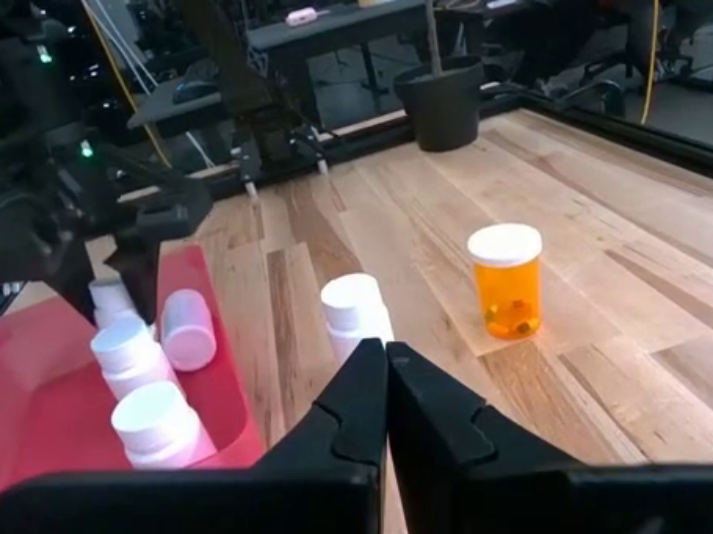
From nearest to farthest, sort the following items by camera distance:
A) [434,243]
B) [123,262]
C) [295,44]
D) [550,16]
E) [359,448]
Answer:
[359,448] < [123,262] < [434,243] < [295,44] < [550,16]

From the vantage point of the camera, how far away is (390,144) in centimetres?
75.7

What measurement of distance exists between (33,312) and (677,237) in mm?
519

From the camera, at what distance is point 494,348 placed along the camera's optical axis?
0.336 m

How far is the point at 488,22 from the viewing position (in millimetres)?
2647

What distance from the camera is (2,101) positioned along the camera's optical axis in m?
0.268

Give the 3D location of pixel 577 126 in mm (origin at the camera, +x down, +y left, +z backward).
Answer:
(-179, -280, -647)

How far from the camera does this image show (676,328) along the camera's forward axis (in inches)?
12.34

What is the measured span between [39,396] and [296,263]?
0.252m

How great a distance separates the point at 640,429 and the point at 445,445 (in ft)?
0.802

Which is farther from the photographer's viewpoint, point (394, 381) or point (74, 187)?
point (74, 187)

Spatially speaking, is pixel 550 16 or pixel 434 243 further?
pixel 550 16

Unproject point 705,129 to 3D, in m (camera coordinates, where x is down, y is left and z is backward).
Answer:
(-0.742, -1.878, -2.747)

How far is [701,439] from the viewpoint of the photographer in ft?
0.809

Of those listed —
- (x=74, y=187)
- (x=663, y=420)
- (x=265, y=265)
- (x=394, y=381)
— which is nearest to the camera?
(x=394, y=381)

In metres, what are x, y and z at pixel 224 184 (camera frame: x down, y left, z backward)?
(-0.122, 0.194, -0.738)

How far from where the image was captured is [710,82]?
3.241m

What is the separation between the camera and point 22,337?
0.411 m

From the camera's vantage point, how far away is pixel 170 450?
25.0 cm

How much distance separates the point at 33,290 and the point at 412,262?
1.599ft

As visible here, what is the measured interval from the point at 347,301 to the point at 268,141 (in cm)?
47.8

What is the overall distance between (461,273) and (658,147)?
0.889 ft
